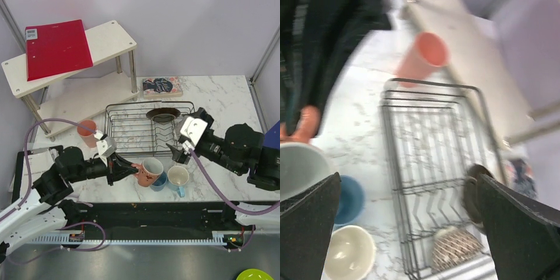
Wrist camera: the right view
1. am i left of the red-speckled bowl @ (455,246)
yes
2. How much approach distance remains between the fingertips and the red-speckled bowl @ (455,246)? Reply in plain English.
The fingertips would come level with the red-speckled bowl @ (455,246) after a forward move of 6.0 cm.
